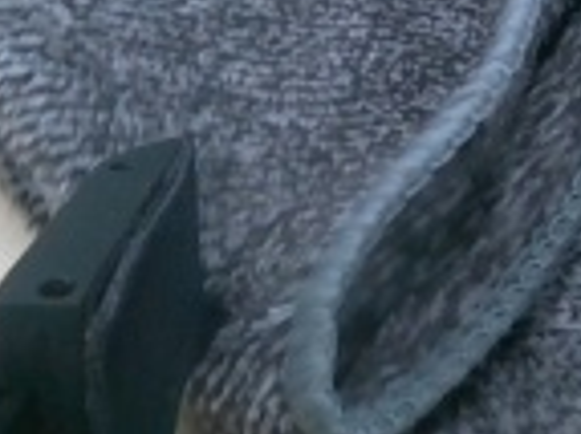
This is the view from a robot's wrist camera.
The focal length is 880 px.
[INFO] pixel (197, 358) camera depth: 9.8 cm
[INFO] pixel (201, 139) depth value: 12.4 cm
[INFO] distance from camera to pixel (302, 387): 10.6 cm
